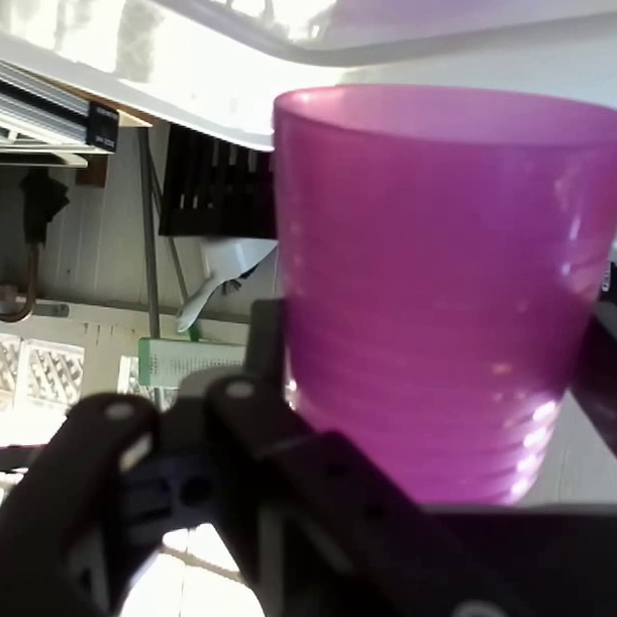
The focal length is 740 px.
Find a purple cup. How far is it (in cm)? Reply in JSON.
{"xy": [450, 189], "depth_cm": 12.3}
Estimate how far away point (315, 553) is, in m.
0.087
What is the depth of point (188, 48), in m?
0.209
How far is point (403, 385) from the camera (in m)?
0.141
